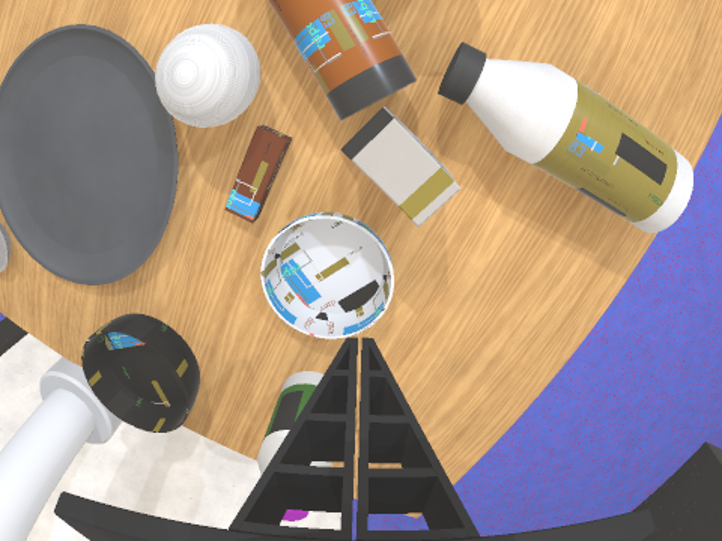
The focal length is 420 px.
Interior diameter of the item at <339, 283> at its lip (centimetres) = 7
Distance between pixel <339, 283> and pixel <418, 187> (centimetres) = 11
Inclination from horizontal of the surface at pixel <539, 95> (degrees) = 26
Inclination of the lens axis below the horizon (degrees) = 67
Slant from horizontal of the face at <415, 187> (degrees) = 0
